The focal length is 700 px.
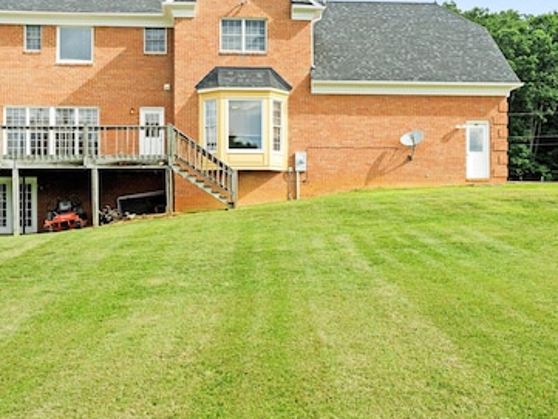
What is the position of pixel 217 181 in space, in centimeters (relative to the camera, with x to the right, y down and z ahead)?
(-177, -79, 2007)

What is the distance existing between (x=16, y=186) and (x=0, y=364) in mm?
12306

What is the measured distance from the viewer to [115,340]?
25.0ft

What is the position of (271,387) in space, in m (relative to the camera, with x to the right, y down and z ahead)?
(-0.07, 1.61, 6.31)

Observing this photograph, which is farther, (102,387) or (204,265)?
(204,265)

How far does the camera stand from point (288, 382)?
641cm

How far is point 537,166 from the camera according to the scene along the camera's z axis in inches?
1973

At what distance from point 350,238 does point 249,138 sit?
391 inches

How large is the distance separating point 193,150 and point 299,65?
5108 mm

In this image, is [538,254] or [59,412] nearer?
[59,412]

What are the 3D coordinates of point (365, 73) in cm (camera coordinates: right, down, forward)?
(290, -458, 2412)

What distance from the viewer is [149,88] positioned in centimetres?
2375

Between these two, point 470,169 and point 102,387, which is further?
point 470,169

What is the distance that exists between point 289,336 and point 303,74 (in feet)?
55.9

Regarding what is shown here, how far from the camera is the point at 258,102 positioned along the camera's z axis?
22404mm

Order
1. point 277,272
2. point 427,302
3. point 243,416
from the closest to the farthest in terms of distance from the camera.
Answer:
point 243,416 → point 427,302 → point 277,272

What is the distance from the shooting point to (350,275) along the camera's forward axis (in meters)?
10.3

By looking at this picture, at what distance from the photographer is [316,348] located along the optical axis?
725 cm

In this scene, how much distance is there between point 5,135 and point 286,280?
624 inches

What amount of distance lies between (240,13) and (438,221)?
466 inches

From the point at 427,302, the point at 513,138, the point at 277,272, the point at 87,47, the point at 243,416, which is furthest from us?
the point at 513,138

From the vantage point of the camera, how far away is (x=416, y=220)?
1484 centimetres

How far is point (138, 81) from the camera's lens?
2368 centimetres
